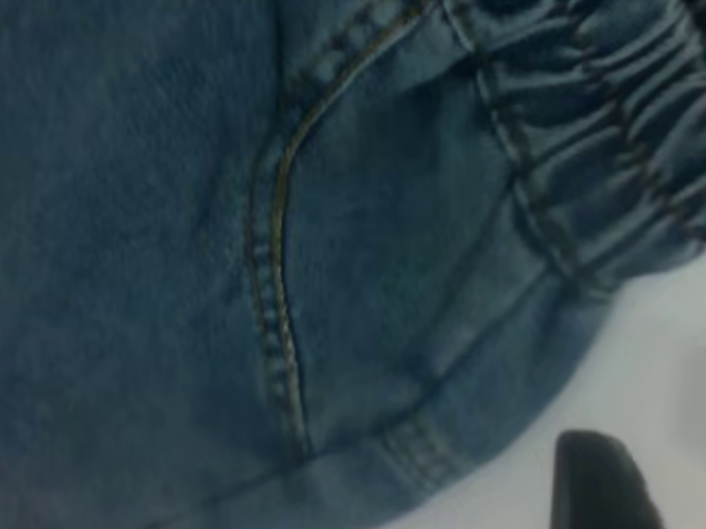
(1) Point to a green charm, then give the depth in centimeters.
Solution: no green charm in view
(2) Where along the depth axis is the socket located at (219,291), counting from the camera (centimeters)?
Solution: can't see any socket
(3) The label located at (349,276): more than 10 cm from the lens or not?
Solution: not visible
(4) Pixel (512,356) — depth (centimeters)?
Solution: 21.2
(5) Depth to pixel (15,218), please. Answer in centimeters.
Solution: 26.5
